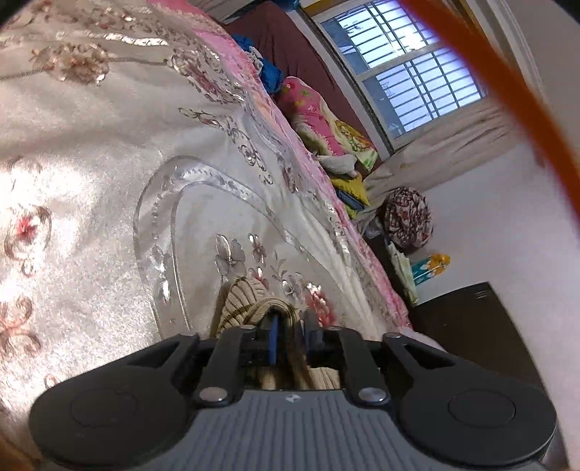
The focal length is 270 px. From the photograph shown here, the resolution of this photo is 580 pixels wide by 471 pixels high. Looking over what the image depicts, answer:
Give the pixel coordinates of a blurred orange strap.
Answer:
[508, 90]

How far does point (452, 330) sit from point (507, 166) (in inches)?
70.17

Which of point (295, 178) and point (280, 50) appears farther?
point (280, 50)

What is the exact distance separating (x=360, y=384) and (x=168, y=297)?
0.141 metres

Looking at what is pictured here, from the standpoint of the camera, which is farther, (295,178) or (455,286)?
(455,286)

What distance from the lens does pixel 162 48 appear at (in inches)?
12.01

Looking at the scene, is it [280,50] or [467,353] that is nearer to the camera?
[467,353]

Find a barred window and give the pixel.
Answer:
(405, 75)

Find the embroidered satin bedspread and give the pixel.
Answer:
(90,163)

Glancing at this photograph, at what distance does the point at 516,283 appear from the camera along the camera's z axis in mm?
1298

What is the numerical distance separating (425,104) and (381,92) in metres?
0.447

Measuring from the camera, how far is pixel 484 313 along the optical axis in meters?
1.287

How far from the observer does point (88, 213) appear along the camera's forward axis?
0.128 m

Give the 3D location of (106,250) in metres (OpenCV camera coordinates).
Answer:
(-0.110, -0.002, 0.133)

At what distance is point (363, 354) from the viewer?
81mm

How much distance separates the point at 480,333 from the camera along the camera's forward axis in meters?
1.204

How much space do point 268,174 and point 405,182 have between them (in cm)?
183.0

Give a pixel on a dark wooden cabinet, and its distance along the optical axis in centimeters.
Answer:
[471, 326], 126.9 centimeters

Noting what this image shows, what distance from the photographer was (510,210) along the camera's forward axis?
1660mm

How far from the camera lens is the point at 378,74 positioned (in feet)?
6.026

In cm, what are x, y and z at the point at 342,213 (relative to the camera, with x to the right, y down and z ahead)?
(19.8, -15.8, 105.2)
